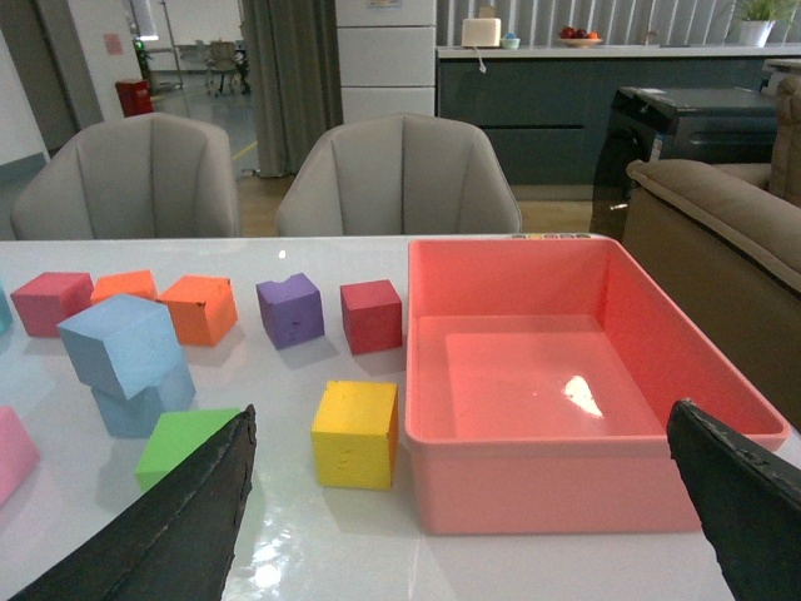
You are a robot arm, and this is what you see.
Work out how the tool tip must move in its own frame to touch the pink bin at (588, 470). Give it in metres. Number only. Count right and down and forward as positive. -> [+0.113, +0.182, +0.149]
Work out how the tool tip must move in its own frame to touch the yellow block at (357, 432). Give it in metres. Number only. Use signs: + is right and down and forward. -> [-0.042, +0.199, +0.200]
